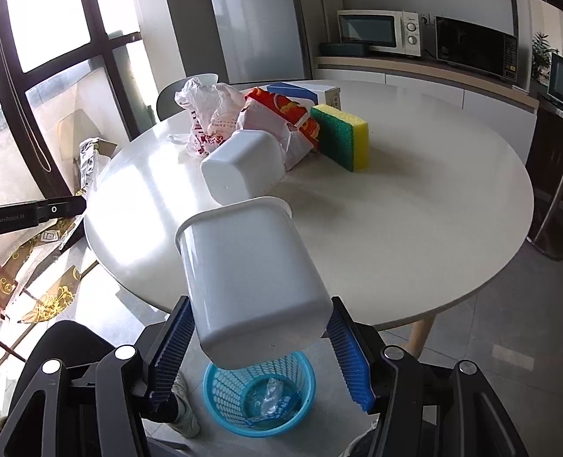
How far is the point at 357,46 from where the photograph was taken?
111.2cm

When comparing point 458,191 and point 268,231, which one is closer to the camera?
point 268,231

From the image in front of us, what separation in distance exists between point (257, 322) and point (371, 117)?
0.449 meters

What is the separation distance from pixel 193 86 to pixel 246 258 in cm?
30.9

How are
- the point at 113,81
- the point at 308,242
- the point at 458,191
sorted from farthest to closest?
the point at 113,81, the point at 458,191, the point at 308,242

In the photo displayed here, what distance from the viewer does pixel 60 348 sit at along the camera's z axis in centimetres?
32.2

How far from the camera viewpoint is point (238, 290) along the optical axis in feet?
0.317

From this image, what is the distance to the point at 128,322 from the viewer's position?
0.999m

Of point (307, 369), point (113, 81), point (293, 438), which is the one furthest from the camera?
point (113, 81)

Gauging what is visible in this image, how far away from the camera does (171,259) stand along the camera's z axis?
0.223 m

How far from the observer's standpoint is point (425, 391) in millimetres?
60

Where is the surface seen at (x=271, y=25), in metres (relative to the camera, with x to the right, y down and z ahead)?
(-0.029, -1.051, 1.102)

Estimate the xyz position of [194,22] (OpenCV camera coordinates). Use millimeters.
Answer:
(-484, -1227, 1191)

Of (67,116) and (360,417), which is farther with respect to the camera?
(67,116)

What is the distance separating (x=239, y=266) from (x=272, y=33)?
4.772ft

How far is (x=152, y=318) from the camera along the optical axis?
1013 millimetres

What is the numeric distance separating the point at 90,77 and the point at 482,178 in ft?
6.608

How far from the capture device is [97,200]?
1.102ft

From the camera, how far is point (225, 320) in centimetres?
8.9

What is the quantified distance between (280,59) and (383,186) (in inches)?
50.44

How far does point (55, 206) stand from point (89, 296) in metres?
1.301

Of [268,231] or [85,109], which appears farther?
[85,109]

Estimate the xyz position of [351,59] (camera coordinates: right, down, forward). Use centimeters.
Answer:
(36.4, -84.3, 112.6)
